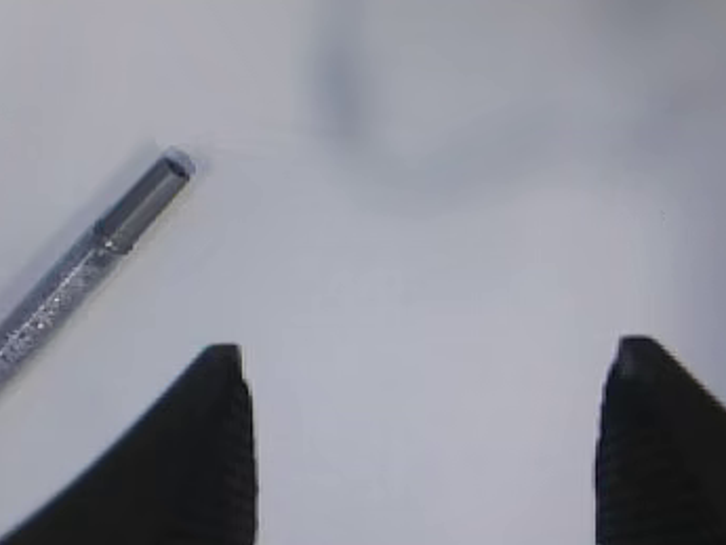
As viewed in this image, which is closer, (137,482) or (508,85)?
(137,482)

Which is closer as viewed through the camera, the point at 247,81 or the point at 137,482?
the point at 137,482

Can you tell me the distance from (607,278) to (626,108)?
0.06m

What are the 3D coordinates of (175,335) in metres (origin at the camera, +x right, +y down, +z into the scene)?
(-0.062, 0.021, 0.356)

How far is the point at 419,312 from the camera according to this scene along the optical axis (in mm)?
342

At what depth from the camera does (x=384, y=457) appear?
0.35 meters

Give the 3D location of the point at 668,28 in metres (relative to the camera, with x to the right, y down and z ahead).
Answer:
(0.095, -0.076, 0.312)

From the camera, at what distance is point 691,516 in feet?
0.29

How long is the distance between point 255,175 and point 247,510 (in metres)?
0.23

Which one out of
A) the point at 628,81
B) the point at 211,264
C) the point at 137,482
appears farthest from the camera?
the point at 211,264

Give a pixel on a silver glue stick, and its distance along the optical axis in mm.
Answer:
(49, 304), 346 mm

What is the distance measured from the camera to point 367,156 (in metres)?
0.33

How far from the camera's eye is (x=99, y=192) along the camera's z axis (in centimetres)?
35.0

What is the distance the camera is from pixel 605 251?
329 millimetres

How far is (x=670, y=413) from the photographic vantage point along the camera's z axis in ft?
0.32

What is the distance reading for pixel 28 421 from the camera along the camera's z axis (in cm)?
37.0

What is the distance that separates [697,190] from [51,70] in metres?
0.21

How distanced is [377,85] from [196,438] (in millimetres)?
244
